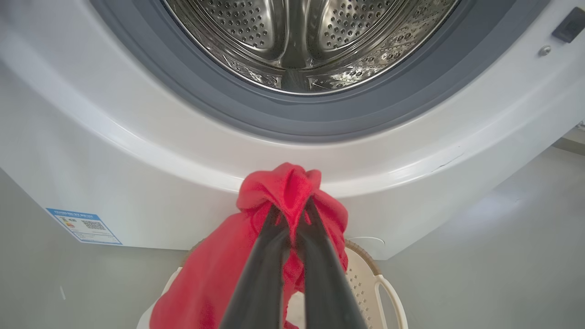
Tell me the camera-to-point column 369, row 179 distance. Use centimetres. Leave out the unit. 27.0
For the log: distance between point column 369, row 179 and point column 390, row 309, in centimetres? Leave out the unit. 19.2
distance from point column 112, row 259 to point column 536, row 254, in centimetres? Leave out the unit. 100.5
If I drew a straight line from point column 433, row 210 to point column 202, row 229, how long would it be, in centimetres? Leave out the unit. 33.2
